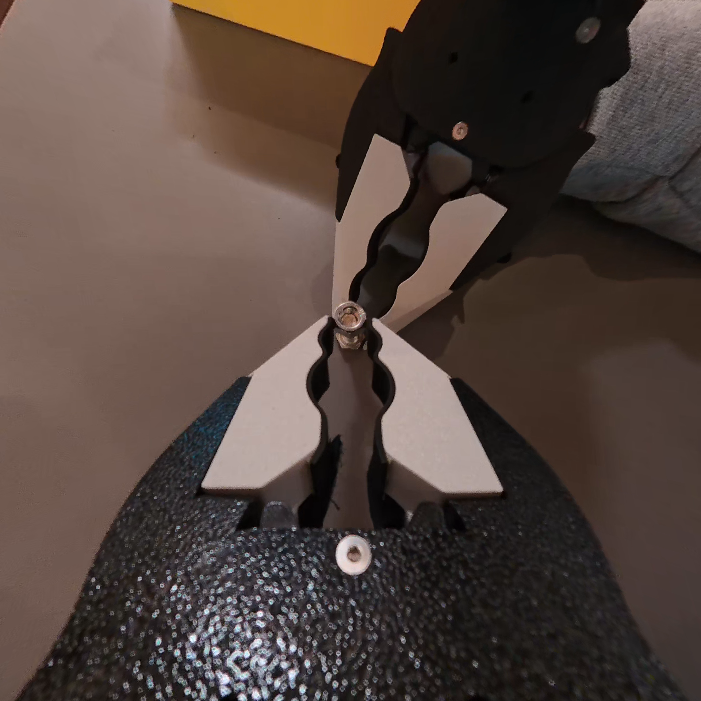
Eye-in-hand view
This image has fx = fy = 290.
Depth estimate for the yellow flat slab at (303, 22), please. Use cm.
22.1 cm
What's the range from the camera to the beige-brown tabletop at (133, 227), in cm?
21.2 cm
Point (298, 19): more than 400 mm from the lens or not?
no
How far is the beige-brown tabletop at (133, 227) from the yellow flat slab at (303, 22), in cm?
19.9 cm
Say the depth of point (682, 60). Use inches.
5.0 in
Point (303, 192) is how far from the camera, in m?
0.214 m
